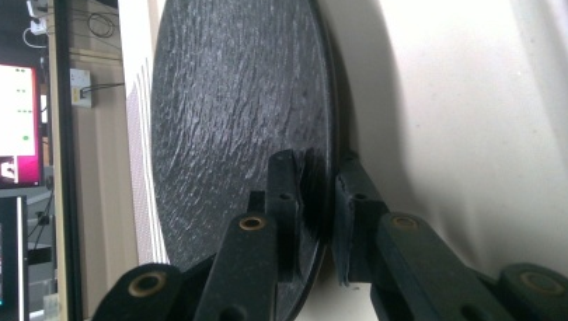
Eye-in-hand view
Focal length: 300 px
Q: How far does the plate at (241, 110) lie from the point of view of this shot? Answer in centimetres. Answer in JSON.
A: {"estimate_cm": 16.1}
Q: Please report the distance between the lens and the point at (383, 49). Answer in centimetres. Answer in JSON.
A: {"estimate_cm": 9.5}
Q: Determine the distance from the point at (484, 74) to the plate at (241, 110). Answer in centimetres. Answer in JSON.
A: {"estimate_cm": 11.3}
Q: Which one is closer to the lens, the point at (484, 74) or the point at (104, 217), in this image? Answer in JSON.
A: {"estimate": "point at (484, 74)"}
Q: Judge whether the point at (52, 180) lies more than 200 centimetres away from the camera. Answer in JSON.
A: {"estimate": false}
Q: What's the spatial distance between the point at (94, 112) and the point at (52, 180)? Answer in centimetres. Answer in JSON.
A: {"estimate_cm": 43.8}
Q: Say how far the point at (383, 49) is from the point at (138, 103). Answer in centimetres. Answer in JSON.
A: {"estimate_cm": 38.6}
